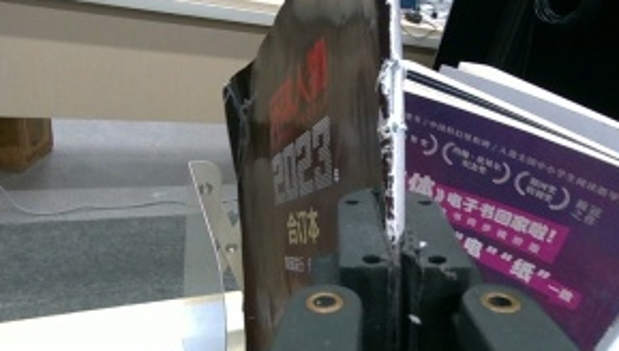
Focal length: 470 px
The purple-covered book at [525, 227] and the thin magazine at [318, 142] sit about 15.5 cm from each other.
The picture puts the purple-covered book at [525, 227] at a depth of 25.7 cm.
Seen from the camera, the thin magazine at [318, 142] lies at a depth of 17.0 cm.
The straight-line distance between pixel [420, 347] and pixel [418, 80] is 24.1 cm.
Pixel [566, 31] and pixel [138, 230] differ in depth, and the closer of them is pixel [566, 31].
Weighing pixel [24, 232] against pixel [418, 80] for camera distance, the nearer is pixel [418, 80].
Looking at pixel [99, 1] and pixel [420, 347], what sits nearer the lens is pixel [420, 347].
